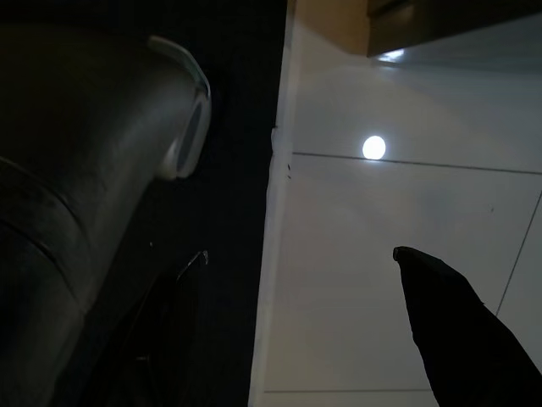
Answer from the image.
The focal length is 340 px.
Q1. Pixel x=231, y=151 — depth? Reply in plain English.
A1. Estimated at 60.2 centimeters.

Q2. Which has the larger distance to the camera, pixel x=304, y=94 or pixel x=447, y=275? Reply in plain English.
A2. It would be pixel x=304, y=94.

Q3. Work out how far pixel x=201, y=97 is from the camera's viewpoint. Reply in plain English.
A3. 30.2 centimeters.

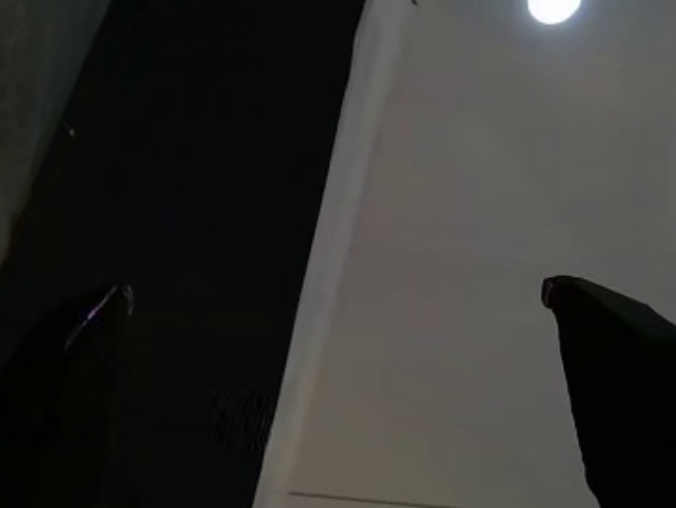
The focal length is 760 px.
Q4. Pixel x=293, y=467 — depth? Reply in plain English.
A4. Estimated at 77.3 centimeters.

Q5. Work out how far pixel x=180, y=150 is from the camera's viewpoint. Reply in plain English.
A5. 57.8 centimeters.

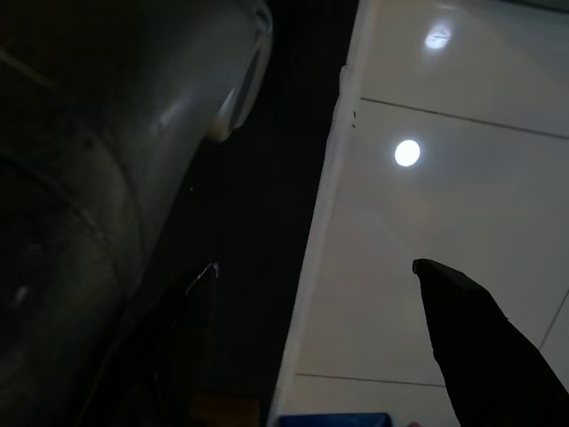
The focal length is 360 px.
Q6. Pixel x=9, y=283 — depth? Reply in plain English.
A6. Estimated at 7.8 centimeters.

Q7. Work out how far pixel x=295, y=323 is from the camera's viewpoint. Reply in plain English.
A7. 66.9 centimeters.

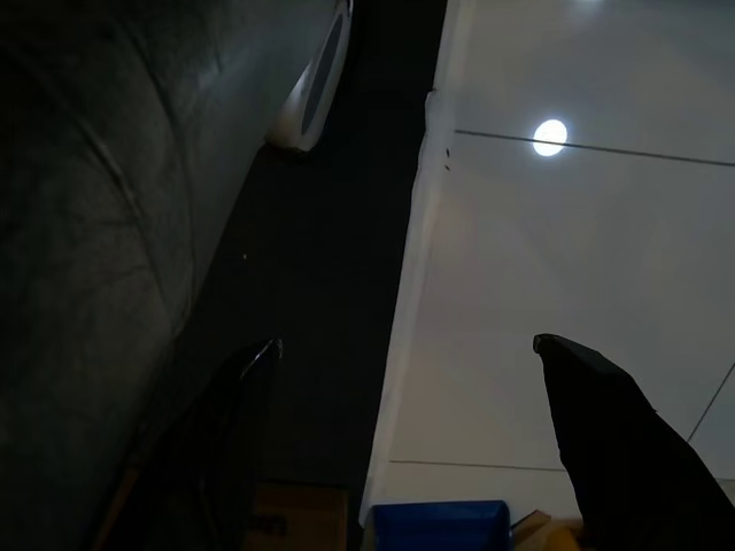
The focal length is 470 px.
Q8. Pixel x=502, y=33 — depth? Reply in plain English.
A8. Estimated at 49.9 centimeters.

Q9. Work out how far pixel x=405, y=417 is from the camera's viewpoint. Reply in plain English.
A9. 73.7 centimeters.

